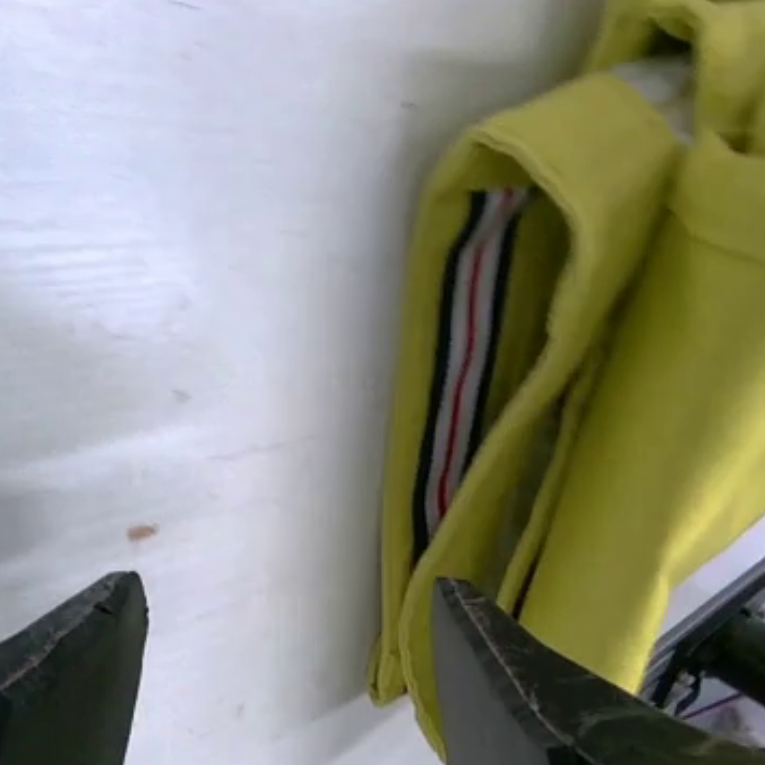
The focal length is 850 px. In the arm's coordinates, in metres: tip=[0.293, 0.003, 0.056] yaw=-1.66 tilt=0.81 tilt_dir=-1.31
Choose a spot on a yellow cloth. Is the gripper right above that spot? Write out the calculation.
Yellow cloth: pixel (712, 289)
Spot straight below the gripper: (147, 496)
Offset right in the picture ≈ 0.089 m
Offset up in the picture ≈ 0.038 m
Picture right, in the arm's axes = (cos(yaw), sin(yaw)) = (cos(-1.66), sin(-1.66)) = (-0.089, -0.996)
Picture up, in the arm's axes = (-sin(yaw), cos(yaw)) = (0.996, -0.089)
Move = offset right × picture right + offset up × picture up = 0.089 × (-0.089, -0.996) + 0.038 × (0.996, -0.089) = (0.030, -0.092) m
New position = tip + move = (0.293, 0.003) + (0.030, -0.092) = (0.323, -0.089) m
Length of the move = √(0.030² + (-0.092)²) = 0.097 m
Lined up (within 0.02 m)? 0.097 ≥ 0.02, so no
